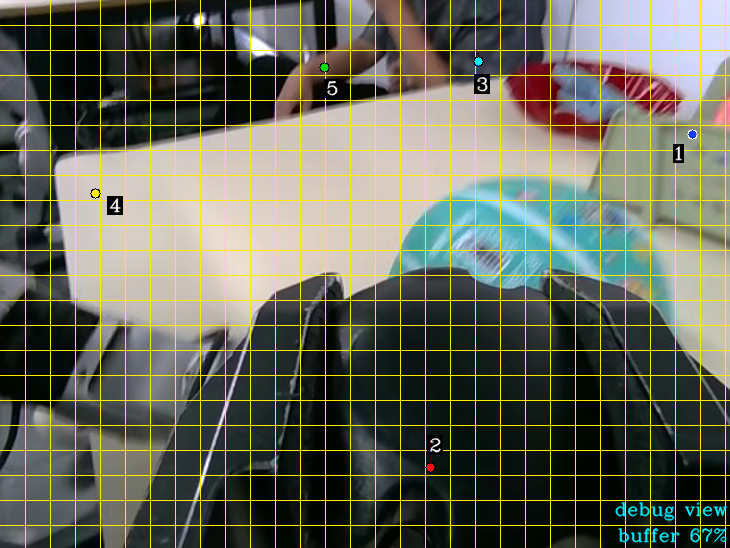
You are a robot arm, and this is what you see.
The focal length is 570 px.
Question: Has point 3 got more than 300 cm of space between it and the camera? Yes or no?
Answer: No

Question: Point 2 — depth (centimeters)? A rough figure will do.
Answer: 6

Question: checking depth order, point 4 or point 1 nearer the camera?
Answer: point 1

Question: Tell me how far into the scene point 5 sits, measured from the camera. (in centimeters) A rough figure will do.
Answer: 140

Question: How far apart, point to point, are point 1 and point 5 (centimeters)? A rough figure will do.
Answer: 105

